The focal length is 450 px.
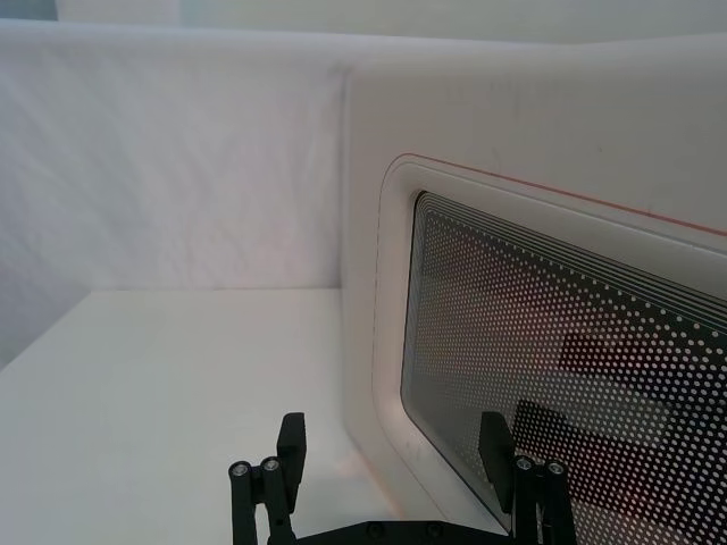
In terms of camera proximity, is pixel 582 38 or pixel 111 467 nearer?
pixel 111 467

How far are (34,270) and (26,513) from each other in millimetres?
347

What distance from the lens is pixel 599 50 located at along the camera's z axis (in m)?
0.12

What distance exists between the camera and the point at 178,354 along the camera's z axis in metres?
0.44

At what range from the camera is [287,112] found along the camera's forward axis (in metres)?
0.49

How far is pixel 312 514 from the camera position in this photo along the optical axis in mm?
290

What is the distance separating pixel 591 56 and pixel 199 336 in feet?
1.43

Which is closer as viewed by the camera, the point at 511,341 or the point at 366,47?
the point at 511,341

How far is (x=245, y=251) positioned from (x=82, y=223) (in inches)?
7.39

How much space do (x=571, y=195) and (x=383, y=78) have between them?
12.6 cm

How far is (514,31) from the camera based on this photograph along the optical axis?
0.58 m

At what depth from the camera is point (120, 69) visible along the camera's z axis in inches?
18.09

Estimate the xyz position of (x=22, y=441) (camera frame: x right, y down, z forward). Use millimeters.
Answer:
(-255, 125, 330)

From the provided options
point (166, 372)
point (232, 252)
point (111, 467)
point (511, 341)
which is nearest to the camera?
point (511, 341)

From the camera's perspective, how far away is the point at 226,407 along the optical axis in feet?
1.25

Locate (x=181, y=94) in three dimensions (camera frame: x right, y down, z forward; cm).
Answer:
(-19.8, -18.9, 47.5)

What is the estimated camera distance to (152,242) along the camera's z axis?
53.6cm

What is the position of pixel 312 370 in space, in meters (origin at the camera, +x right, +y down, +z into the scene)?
(-0.052, 0.093, 0.429)

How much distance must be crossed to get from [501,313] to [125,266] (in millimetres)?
505

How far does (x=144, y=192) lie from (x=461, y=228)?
442mm

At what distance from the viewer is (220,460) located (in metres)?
0.33

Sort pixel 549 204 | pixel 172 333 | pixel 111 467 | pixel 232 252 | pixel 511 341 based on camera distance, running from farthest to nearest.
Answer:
pixel 232 252 → pixel 172 333 → pixel 111 467 → pixel 511 341 → pixel 549 204

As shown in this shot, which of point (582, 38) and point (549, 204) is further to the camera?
point (582, 38)
